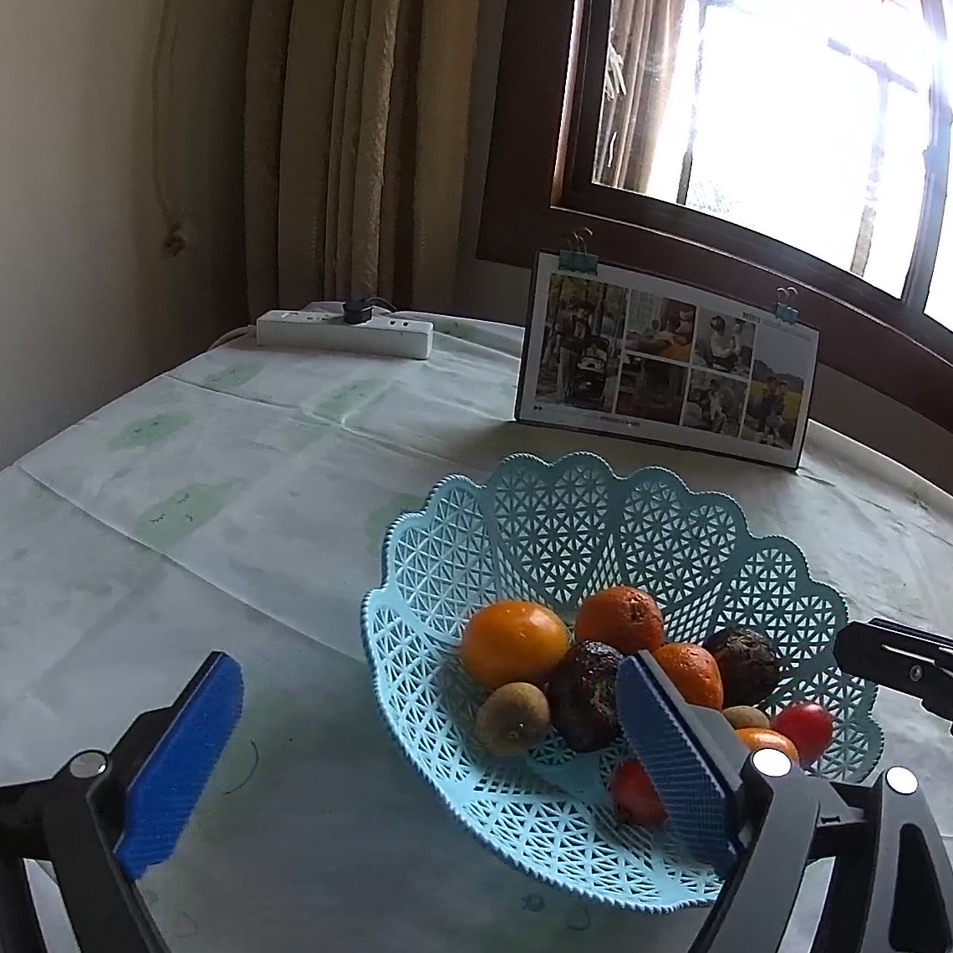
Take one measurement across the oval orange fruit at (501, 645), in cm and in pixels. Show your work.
Physical size ~ 4.3 cm
Edge pixels: (460, 651), (568, 636)
Size in pixels = sqrt((568 - 460)**2 + (651 - 636)**2) = 109 px
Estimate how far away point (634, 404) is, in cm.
40.3
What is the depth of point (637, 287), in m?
0.370
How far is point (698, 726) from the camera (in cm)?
7.7
